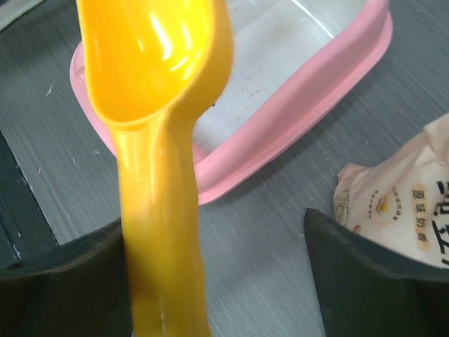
[request] Moving sideways, through which edge could the litter box seen at x=305, y=47 leave the frame only after the longer trip: left or right? Answer in JSON.
[reply] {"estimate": "left"}
[request] Would turning the camera to the left make the litter box seen at x=305, y=47 drift toward the edge of the frame? Answer in JSON.
[reply] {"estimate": "yes"}
